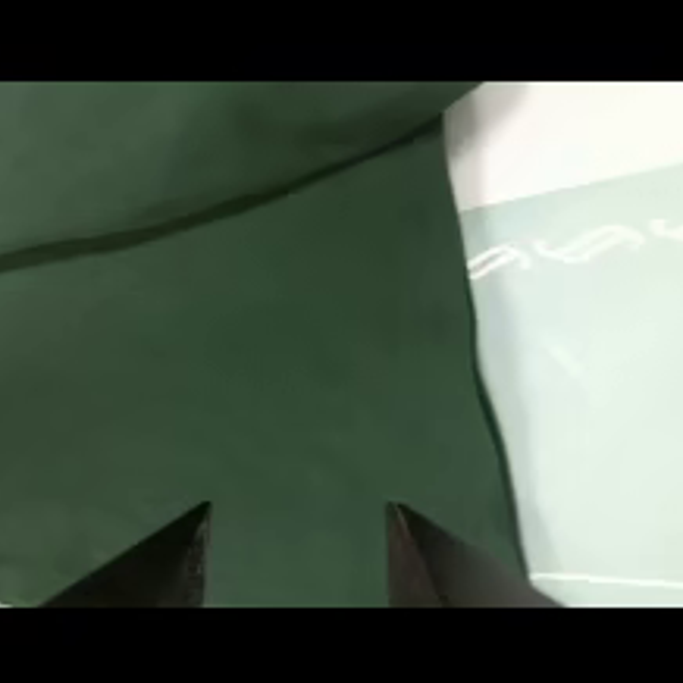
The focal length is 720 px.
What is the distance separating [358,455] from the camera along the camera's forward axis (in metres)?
0.307

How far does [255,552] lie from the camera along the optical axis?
334 millimetres

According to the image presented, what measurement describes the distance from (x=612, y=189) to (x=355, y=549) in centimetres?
17.8

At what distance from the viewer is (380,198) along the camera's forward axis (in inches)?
11.00

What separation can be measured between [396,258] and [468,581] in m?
0.160

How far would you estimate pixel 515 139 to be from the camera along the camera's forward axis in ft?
0.826

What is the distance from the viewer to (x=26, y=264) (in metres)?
0.360

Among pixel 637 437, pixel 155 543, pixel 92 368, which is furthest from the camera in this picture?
pixel 92 368

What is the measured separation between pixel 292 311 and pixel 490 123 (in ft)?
0.354

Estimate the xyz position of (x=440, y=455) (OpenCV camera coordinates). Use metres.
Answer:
(0.039, 0.046, 0.288)

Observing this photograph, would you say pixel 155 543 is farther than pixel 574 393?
No

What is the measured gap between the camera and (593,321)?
0.250 m

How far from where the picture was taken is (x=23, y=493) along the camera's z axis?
371 mm

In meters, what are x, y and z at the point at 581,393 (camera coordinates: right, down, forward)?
(0.083, 0.018, 0.257)

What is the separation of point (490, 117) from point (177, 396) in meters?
0.186

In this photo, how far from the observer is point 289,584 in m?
0.328

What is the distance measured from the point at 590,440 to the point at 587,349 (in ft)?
0.108

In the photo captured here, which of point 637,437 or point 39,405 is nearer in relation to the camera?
point 637,437

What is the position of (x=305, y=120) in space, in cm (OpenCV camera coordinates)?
(-1.4, -8.3, 27.6)

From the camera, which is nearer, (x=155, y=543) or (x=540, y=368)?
(x=155, y=543)

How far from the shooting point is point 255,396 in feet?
1.062

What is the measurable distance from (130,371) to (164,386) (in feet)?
0.065

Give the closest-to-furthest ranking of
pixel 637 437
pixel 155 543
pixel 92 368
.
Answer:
pixel 155 543
pixel 637 437
pixel 92 368
